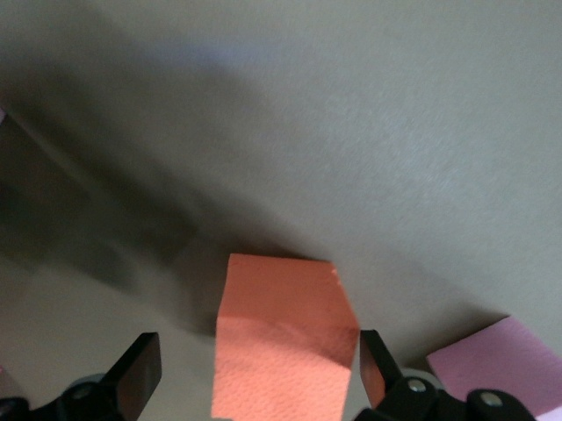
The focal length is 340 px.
Along the camera's viewing axis, the spot at (320, 108) is seven inches out.
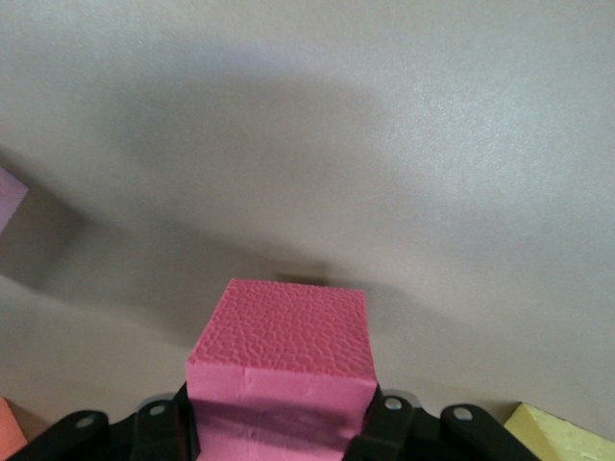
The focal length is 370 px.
Along the camera's viewing axis, the spot at (260, 342) is five inches out.
